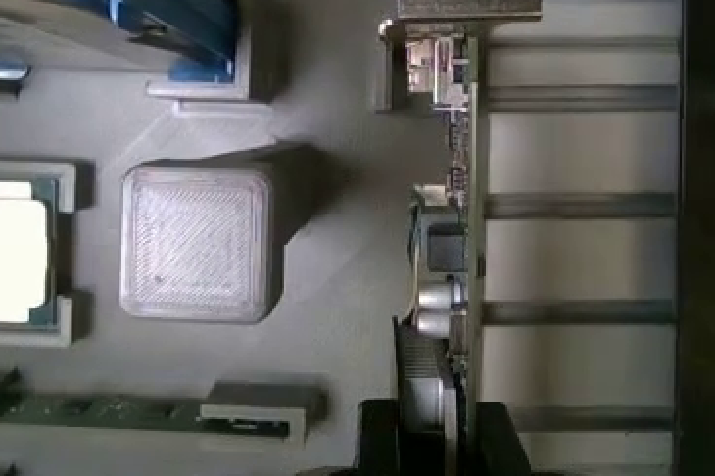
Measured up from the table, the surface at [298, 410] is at 0.9 inches.
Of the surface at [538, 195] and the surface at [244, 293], the surface at [538, 195] is lower.
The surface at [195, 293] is 5.7 inches above the table.
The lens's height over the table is 10.9 inches.
